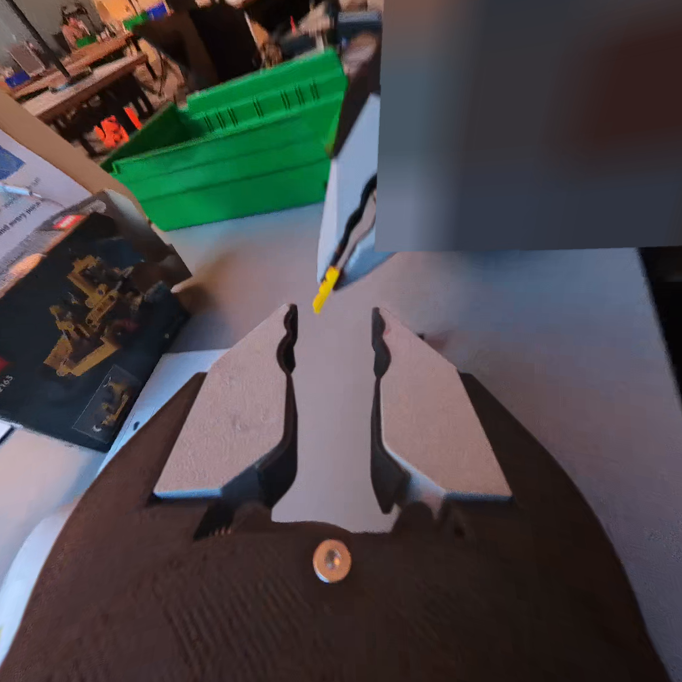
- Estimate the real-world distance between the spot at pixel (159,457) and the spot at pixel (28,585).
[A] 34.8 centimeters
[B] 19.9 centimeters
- [B]
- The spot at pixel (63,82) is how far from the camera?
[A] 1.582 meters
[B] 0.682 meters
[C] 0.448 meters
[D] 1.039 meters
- [A]
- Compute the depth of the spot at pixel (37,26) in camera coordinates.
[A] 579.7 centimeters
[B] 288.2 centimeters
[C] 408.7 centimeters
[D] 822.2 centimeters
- [C]
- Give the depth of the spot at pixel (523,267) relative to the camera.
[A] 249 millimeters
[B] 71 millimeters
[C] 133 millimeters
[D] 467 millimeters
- [A]
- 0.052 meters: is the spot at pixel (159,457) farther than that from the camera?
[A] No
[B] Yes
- [B]
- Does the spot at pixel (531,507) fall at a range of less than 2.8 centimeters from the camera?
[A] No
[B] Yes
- [A]
